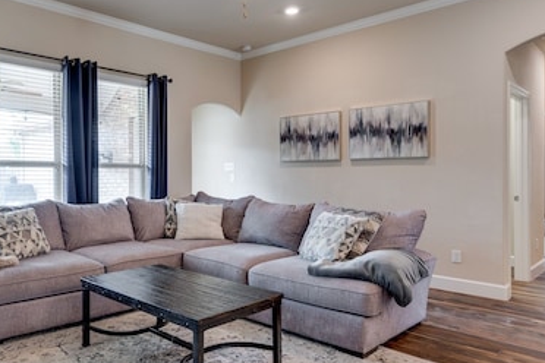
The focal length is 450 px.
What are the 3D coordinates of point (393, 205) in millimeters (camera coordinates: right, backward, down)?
(1254, -5104, 256)

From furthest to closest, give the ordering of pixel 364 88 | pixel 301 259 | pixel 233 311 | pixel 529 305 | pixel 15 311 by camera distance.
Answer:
1. pixel 364 88
2. pixel 529 305
3. pixel 301 259
4. pixel 15 311
5. pixel 233 311

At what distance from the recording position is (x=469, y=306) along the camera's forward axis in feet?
14.2

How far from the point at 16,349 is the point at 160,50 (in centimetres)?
381

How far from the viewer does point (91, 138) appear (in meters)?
4.47

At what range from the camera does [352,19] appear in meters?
5.23

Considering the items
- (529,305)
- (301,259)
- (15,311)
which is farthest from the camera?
(529,305)

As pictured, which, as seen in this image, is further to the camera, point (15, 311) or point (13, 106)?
point (13, 106)

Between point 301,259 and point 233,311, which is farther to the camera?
point 301,259

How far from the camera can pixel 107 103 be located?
4857 mm

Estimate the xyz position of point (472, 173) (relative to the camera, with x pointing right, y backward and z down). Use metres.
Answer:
(1.86, -4.66, -0.08)

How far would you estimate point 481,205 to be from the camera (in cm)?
461

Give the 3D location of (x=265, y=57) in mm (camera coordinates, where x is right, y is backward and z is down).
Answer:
(-122, -6218, -1709)

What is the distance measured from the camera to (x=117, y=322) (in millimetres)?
3397

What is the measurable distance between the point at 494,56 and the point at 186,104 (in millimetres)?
3351

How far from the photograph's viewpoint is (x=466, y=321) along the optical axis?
12.8 feet

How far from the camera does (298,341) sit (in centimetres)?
322

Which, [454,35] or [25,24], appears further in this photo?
[454,35]

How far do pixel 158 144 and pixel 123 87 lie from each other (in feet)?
2.58

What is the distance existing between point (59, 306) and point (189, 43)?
380 centimetres

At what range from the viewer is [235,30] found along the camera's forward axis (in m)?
5.38

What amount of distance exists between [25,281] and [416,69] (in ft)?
13.9

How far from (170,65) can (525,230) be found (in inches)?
177
